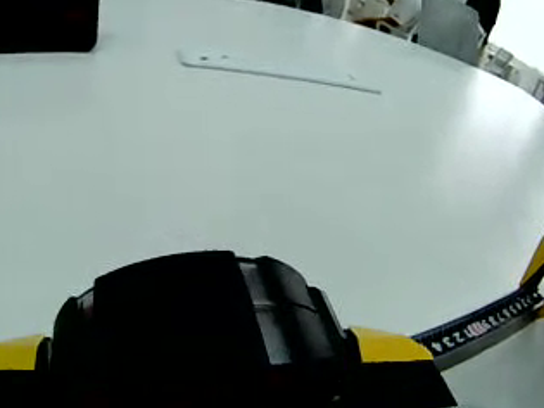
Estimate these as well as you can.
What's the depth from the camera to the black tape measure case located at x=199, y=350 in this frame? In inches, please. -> 2.7 in
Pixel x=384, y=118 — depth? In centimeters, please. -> 43.2 cm
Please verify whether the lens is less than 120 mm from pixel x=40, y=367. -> Yes
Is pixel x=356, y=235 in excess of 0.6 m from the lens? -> No
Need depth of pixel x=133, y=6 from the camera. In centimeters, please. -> 57.5 cm
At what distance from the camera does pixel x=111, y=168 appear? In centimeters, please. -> 22.4 cm
